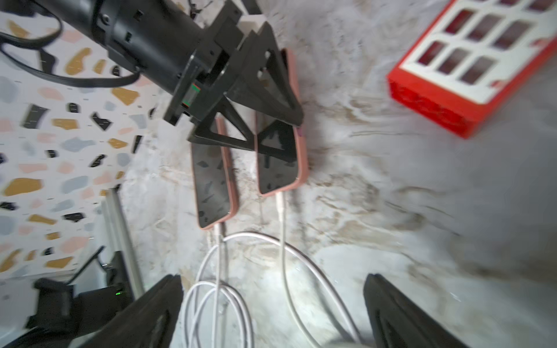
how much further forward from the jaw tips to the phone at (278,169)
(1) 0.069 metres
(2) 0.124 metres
(2)
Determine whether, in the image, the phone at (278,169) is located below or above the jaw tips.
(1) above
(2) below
(1)
